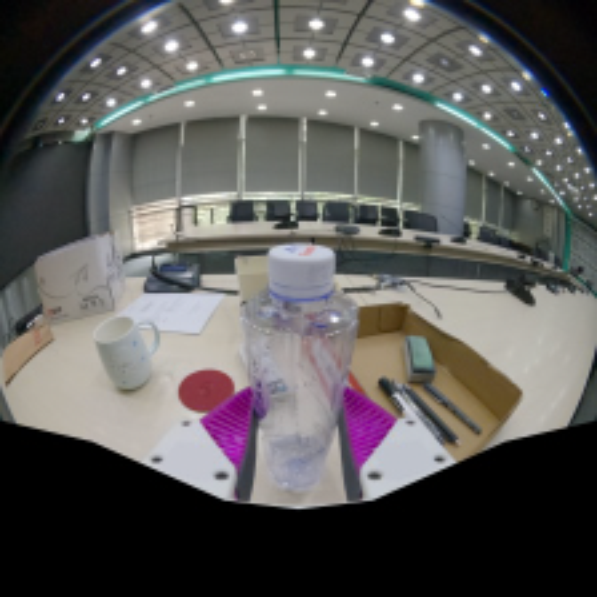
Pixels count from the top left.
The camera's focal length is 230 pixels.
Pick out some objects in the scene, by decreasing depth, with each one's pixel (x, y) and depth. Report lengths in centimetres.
1. black office chair: [387, 214], 526.5 cm
2. black office chair: [366, 214], 516.3 cm
3. black office chair: [305, 209], 476.7 cm
4. black office chair: [275, 209], 463.3 cm
5. black office chair: [331, 211], 461.0 cm
6. black office chair: [243, 211], 443.9 cm
7. black office chair: [414, 219], 313.0 cm
8. black office chair: [489, 235], 299.9 cm
9. white paper sheet: [177, 313], 53.0 cm
10. green whiteboard eraser: [419, 355], 34.9 cm
11. cardboard tray: [465, 377], 31.1 cm
12. red round coaster: [201, 393], 30.8 cm
13. white mug: [123, 358], 25.6 cm

